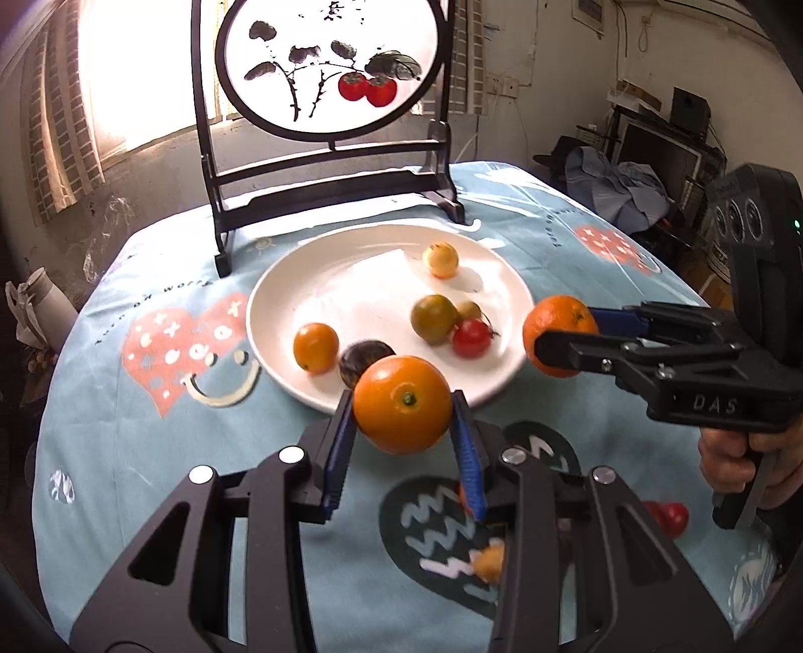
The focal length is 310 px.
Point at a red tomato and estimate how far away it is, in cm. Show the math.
Location: (473, 338)
Opposite edges: (460, 357), (483, 321)
Span in the image = √((483 - 460)² + (357 - 321)²) = 43 px
Physical span ≈ 3.4 cm
Distance from the camera = focal length · physical span / span in the image = 310 · 3.4 / 43 = 24.5 cm
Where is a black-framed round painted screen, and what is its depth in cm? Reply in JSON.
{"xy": [332, 75], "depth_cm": 29.8}
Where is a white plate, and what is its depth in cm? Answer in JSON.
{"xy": [351, 282], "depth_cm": 31.8}
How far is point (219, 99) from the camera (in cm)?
62.2
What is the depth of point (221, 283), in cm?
32.0
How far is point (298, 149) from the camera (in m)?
0.86
